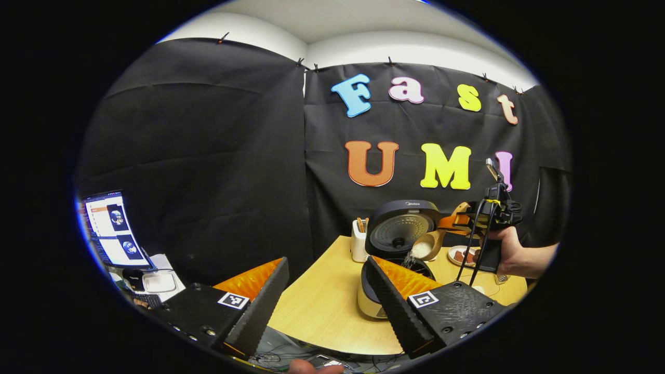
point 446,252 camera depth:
0.65 m
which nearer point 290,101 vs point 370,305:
point 370,305
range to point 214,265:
0.56 m
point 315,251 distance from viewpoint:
1.11 m
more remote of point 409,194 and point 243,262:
point 409,194
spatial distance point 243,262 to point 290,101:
1.07 m
